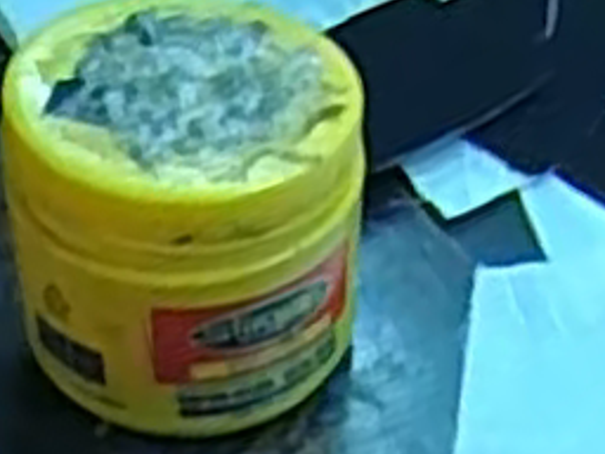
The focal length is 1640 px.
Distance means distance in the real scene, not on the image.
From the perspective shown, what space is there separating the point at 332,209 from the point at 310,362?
55mm

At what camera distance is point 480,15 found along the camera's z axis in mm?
582

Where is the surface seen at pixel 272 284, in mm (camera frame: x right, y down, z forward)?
(-8, 15, 423)

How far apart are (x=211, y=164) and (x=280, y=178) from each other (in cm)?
1.8

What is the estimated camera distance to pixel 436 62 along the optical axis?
56.5 centimetres

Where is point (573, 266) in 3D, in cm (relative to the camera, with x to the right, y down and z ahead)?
(8.4, 1.2, 50.8)

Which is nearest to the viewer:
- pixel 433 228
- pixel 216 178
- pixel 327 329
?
pixel 216 178

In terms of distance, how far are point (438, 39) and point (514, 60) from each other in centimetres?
2.8

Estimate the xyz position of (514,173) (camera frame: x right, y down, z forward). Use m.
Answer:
(0.069, -0.017, 0.537)

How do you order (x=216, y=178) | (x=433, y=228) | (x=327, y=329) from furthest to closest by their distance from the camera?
(x=433, y=228) → (x=327, y=329) → (x=216, y=178)

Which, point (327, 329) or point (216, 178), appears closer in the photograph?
point (216, 178)

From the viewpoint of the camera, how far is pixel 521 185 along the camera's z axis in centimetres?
53.4

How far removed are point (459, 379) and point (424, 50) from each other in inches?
5.56

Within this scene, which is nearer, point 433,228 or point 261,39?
point 261,39

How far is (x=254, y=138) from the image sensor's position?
0.415 m

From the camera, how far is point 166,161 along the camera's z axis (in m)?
0.410

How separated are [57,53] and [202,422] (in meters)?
0.107

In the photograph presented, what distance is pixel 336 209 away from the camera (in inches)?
16.65

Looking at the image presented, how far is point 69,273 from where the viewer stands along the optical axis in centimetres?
42.9

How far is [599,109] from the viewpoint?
1.821ft

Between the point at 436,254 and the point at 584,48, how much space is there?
10.5 centimetres

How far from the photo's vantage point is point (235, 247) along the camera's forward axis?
1.346ft

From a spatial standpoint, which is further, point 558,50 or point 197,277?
point 558,50
